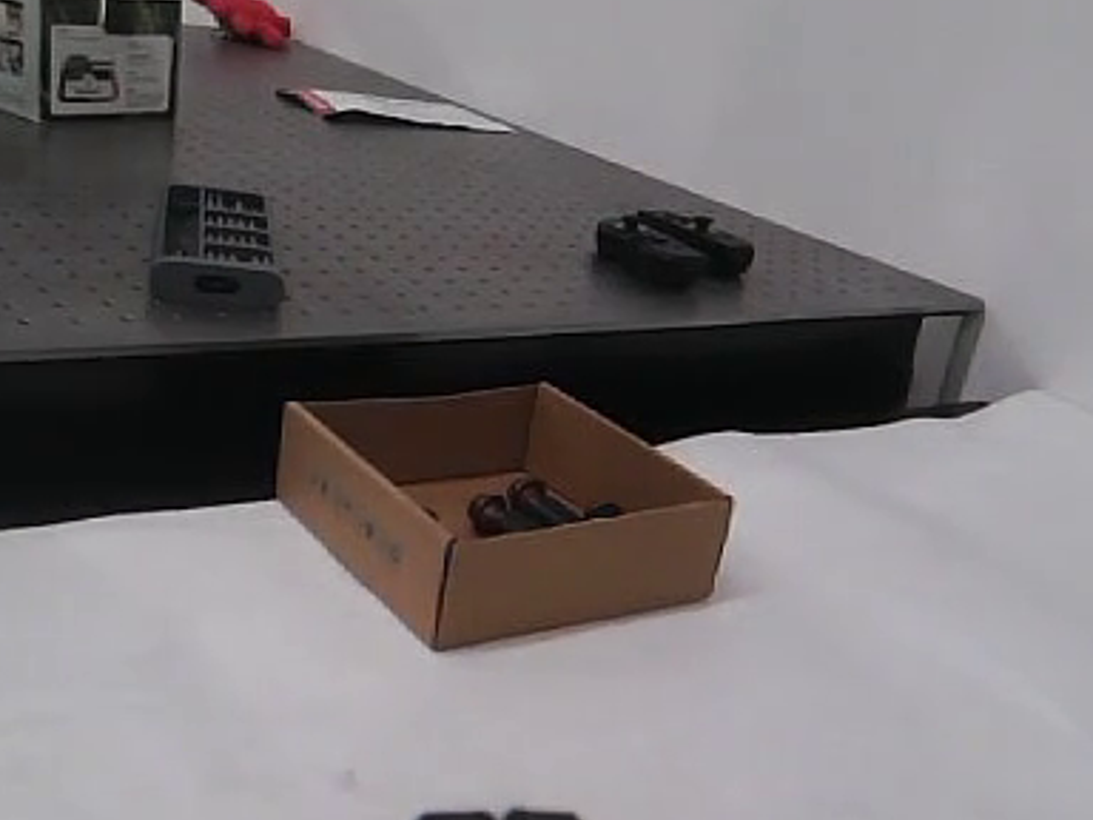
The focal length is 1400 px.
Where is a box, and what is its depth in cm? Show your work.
Position in the image: (570, 559)
Edges: (308, 531), (731, 500)
Span in the image = √((731 − 308)² + (531 − 500)²) = 424 px
Actual span ≈ 18.8 cm
Distance from the camera = focal length × actual span / span in the image = 1400 × 18.8 / 424 = 62.1 cm
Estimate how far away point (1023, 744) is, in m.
0.557
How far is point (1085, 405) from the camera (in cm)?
95.4
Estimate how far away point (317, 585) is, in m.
0.593
